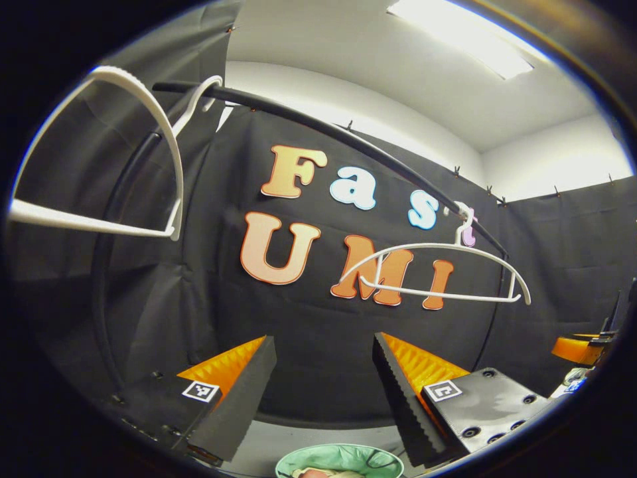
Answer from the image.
distance camera the spot at x=426, y=270
(in centimeters)
90.7 centimetres.
What's the depth of the spot at x=381, y=158 in this frame? (in centimeters)
24.0 centimetres.
Order the spot at x=408, y=89 and the spot at x=264, y=202 by distance to the camera: which is closest?
The spot at x=264, y=202.
How far back from the lens is the spot at x=405, y=251? (in centimeters)
91.3 centimetres.
How far back from the lens is the spot at x=210, y=202? (in centimeters)
86.4 centimetres.
Give me the depth of the spot at x=324, y=235. (in centimeters)
92.7 centimetres.
How far is the spot at x=210, y=202 located from the spot at x=264, y=202? (in centimeters)
25.3 centimetres.
